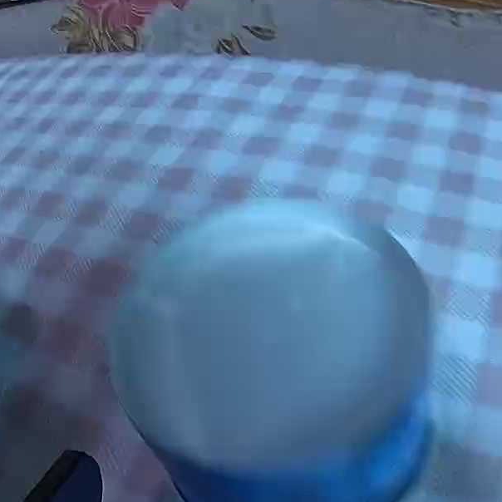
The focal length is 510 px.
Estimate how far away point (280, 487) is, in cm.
8.8
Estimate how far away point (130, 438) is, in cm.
14.4
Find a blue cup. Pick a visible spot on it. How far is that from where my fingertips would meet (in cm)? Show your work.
Where the fingertips would meet: pixel (313, 451), depth ≈ 12.9 cm
Blue cup: pixel (280, 371), depth ≈ 10.0 cm
Ahead = object depth - fingertip depth = 10.0 - 12.9 = -2.9 cm
Right of the fingertips ≈ -0.7 cm
Down from the fingertips ≈ -2.5 cm
Total distance = sqrt(ahead^2 + right^2 + down^2) = sqrt((-2.9)^2 + (-0.7)^2 + (-2.5)^2) = 3.9 cm
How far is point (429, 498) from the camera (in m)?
0.12
